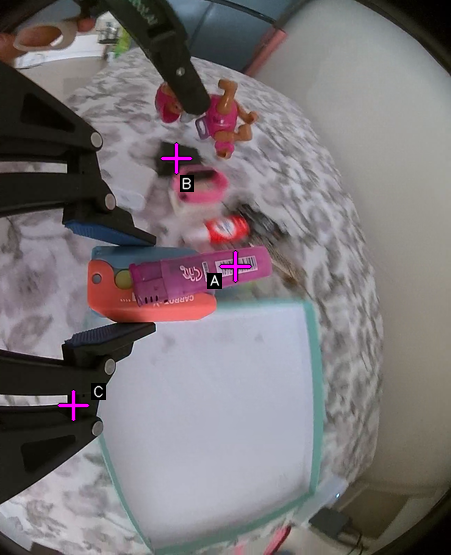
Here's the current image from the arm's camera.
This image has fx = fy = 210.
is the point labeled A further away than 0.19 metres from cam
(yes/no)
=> no
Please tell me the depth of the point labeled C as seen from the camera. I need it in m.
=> about 0.061 metres
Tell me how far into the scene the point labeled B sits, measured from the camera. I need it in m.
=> about 0.218 metres
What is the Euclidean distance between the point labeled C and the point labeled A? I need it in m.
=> about 0.101 metres
